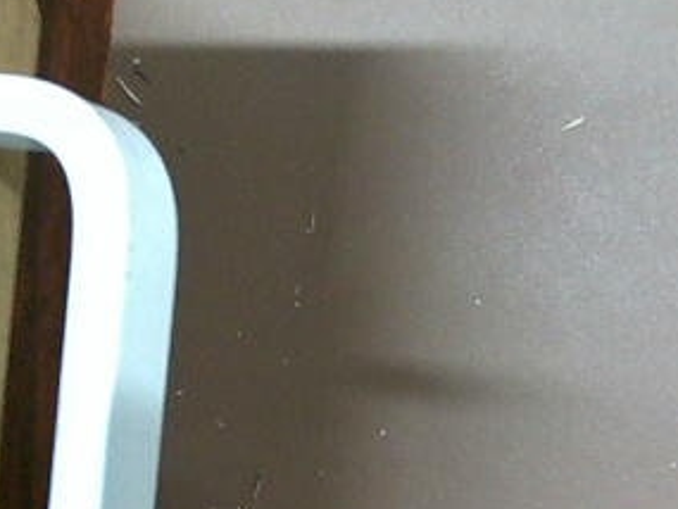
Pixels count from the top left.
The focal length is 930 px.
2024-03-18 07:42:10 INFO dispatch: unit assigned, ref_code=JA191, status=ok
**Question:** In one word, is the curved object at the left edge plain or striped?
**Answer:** Plain

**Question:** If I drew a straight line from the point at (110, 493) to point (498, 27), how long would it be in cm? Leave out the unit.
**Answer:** 19.7

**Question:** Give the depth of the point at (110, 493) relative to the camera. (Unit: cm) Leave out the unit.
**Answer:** 10.6

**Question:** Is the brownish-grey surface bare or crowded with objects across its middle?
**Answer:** Bare apart from small bits

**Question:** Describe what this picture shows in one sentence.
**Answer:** A rounded white object sits at the left over a brownish-grey surface with shadows and scattered pale specks, next to a dark reddish-brown edge.

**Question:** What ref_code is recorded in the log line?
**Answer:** JA191

